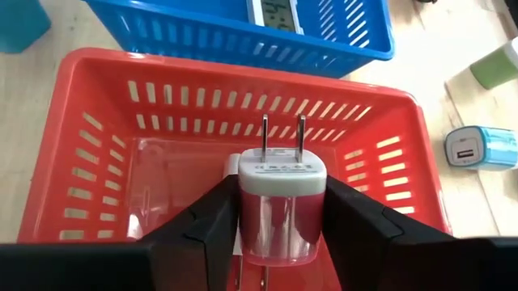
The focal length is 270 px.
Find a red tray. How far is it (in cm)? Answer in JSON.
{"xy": [106, 96], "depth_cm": 10.9}
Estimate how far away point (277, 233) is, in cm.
8.6
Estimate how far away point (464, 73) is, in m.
0.239
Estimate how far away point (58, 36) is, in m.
0.152
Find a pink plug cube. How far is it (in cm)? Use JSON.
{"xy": [282, 205], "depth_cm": 8.5}
